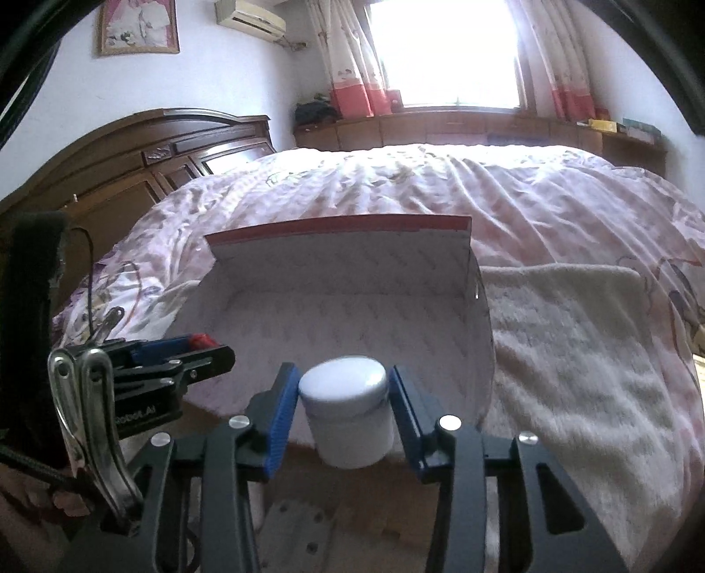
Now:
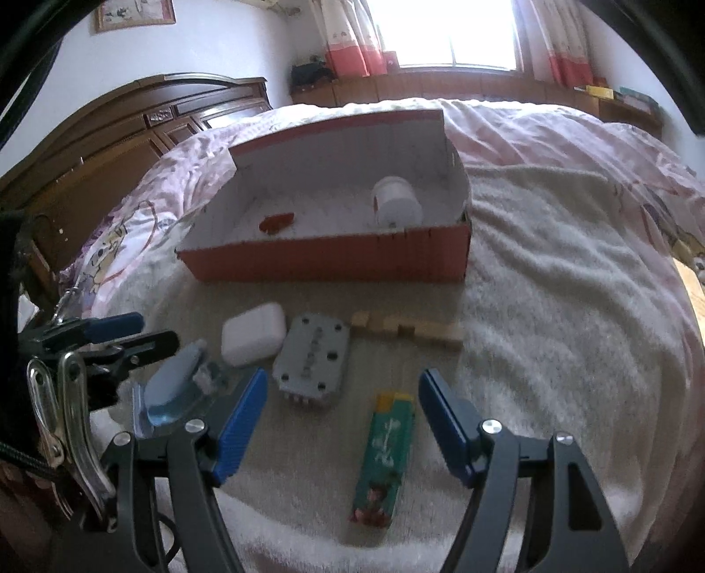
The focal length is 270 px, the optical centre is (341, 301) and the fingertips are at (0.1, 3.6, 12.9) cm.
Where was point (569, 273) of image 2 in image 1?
[587, 441]
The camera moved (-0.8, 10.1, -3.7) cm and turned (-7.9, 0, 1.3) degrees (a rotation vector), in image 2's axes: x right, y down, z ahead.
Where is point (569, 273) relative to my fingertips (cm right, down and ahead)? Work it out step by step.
Same point in image 1: (587, 441)
Lens distortion: too large to triangulate
Depth ≈ 16.3 cm
Right of the camera ≈ 18.8 cm
Down from the camera ≈ -2.3 cm
From the fingertips = (right, down, depth) - fingertips = (18.8, -2.3, 16.3) - (0.1, 3.6, 12.9) = (18.7, -5.9, 3.4) cm
If I closed now, would that point be between the fingertips? no
